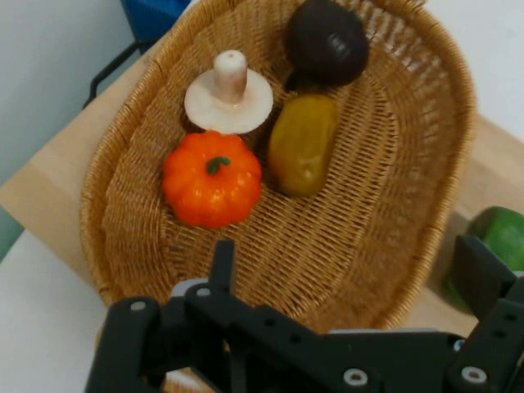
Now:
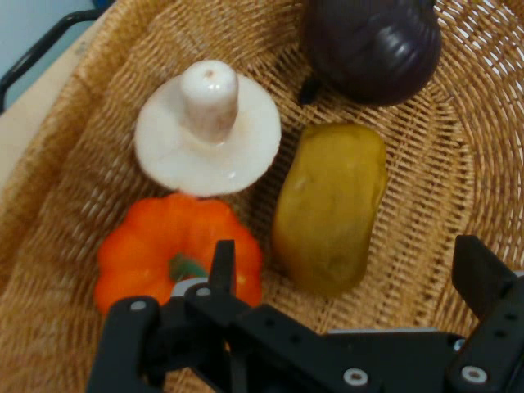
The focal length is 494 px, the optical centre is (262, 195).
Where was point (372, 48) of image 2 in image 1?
[324, 46]
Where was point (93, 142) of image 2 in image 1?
[160, 104]
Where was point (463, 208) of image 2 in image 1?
[391, 152]
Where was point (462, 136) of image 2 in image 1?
[390, 109]
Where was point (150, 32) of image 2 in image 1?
[194, 42]
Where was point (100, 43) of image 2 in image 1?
[168, 44]
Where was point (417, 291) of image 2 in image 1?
[361, 200]
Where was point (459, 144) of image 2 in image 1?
[389, 114]
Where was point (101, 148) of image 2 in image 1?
[164, 109]
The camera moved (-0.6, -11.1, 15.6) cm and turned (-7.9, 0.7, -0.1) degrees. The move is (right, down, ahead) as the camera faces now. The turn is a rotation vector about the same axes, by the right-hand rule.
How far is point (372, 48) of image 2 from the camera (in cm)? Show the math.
Match in image 1: (324, 46)
Lens distortion: small
Corrected for the turn = (324, 46) rotated by (7.9, -0.7, 0.1) degrees = (321, -32)
Shift in y = -32 - 48 = -80 px
Pixels from centre = -32 - 195 = -227 px
Depth = (focal length · move down - pixels from centre · move ahead) / shift = (494 · (-11.1) - (-227) · 15.6) / (-80) = (-5483.4 - (-3541.2)) / (-80) = -1942.2 / (-80) = 24.3 cm
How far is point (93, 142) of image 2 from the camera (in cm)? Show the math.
Match in image 1: (160, 104)
Lens distortion: small
Corrected for the turn = (160, 104) rotated by (7.9, -0.7, 0.1) degrees = (150, 31)
Shift in y = 31 - 142 = -111 px
Pixels from centre = 31 - 195 = -164 px
Depth = (focal length · move down - pixels from centre · move ahead) / shift = (494 · (-11.1) - (-164) · 15.6) / (-111) = (-5483.4 - (-2558.4)) / (-111) = -2925 / (-111) = 26.4 cm
